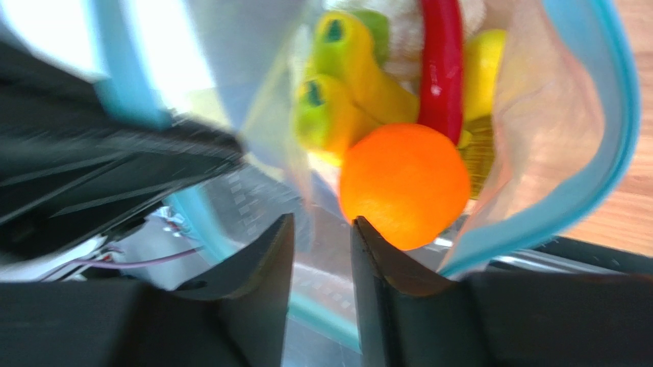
In the photo, the red pepper at pixel (441, 89) is found to the right of the gripper.
From the fingertips, the distance to the yellow fruit at pixel (483, 47) comes to seven inches.
Depth-wise, along the approach, the red pepper at pixel (441, 89) lies in front of the fingers by four inches.
